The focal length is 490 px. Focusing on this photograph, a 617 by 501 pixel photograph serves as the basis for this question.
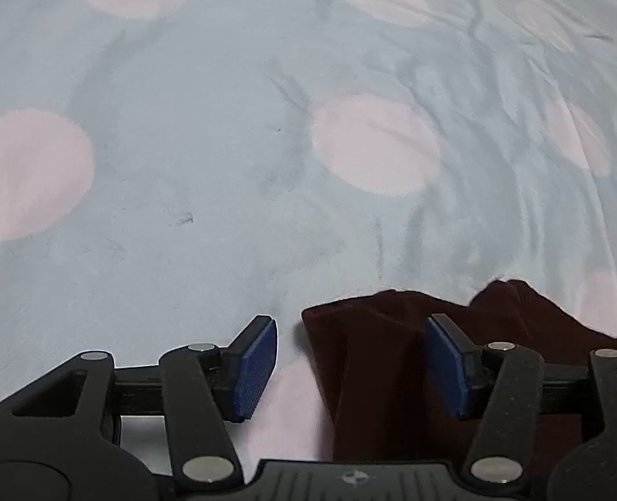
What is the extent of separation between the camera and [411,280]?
0.226 metres

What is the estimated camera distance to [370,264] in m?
0.224

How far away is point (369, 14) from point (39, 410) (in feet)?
1.052

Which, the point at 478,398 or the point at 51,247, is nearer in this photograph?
the point at 478,398

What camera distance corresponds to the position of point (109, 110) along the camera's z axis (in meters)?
0.223

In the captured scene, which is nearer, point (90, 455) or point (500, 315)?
point (90, 455)

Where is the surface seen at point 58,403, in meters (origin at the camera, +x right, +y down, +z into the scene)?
(-0.049, 0.031, 0.085)

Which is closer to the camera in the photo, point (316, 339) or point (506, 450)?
point (506, 450)

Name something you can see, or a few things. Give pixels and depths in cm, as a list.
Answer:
- bed (233,113): 24.3 cm

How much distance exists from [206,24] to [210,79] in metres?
0.048

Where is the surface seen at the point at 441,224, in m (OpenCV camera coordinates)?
(0.068, -0.013, 0.245)

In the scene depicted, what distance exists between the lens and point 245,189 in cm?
22.4

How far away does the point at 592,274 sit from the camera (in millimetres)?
261

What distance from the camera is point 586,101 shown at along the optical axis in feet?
1.157

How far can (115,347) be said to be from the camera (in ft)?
0.583

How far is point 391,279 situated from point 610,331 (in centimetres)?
14.3

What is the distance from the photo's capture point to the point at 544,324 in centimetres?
22.5

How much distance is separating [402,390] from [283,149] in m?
0.130
